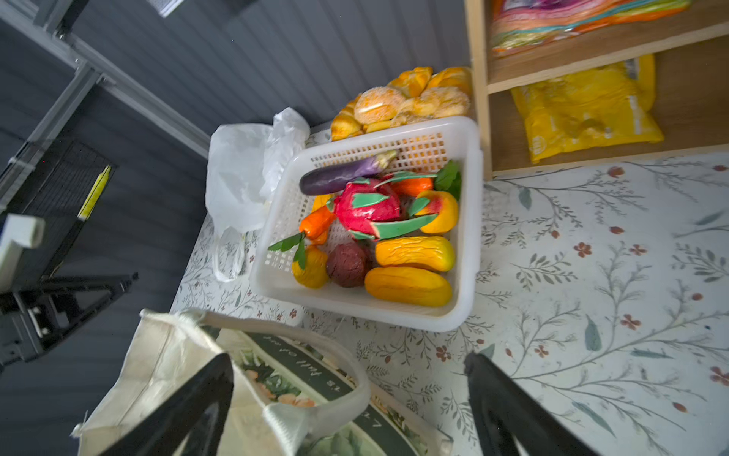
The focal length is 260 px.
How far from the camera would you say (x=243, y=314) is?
0.560m

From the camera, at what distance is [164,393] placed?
28.9 centimetres

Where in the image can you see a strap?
(357,367)

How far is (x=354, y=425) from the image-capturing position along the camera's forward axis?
0.223 meters

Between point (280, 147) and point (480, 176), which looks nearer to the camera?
point (480, 176)

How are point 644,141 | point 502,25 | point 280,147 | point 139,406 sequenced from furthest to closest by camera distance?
1. point 280,147
2. point 644,141
3. point 139,406
4. point 502,25

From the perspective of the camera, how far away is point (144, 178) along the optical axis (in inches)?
28.73

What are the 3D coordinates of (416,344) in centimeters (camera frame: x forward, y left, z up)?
(36.0, -9.2, -16.1)

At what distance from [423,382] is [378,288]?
0.415 feet

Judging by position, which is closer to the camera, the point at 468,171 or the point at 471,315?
the point at 468,171

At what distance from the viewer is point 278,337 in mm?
370

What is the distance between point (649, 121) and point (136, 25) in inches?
35.08

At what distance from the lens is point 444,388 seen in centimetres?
32.3

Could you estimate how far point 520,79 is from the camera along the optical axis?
24.8 centimetres

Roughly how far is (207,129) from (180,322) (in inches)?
29.45

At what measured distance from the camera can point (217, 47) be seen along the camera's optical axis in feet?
1.860

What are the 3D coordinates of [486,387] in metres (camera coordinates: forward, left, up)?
(0.080, -0.043, -0.049)

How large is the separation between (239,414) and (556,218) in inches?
20.51
